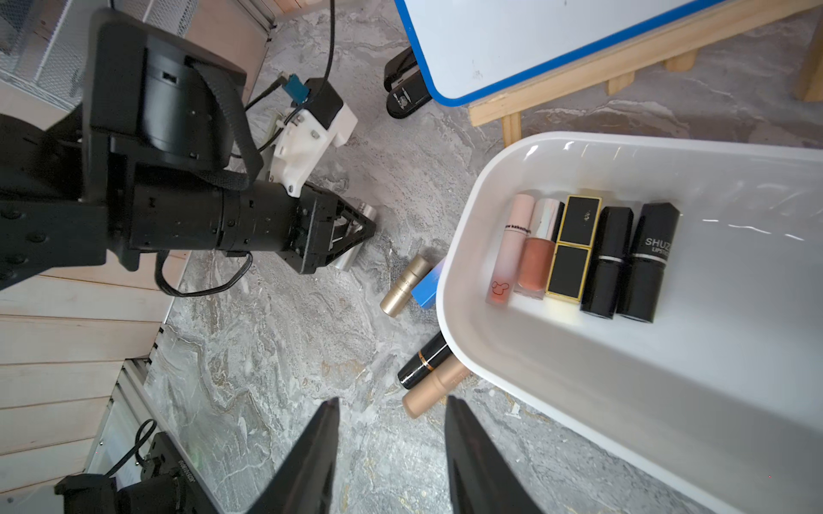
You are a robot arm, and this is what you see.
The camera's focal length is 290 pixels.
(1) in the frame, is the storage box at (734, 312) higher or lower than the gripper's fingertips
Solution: Higher
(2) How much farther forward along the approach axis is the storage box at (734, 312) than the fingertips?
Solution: Roughly 0.085 metres
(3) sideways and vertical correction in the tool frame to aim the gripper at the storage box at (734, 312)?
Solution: 0.206 metres right, 0.023 metres down
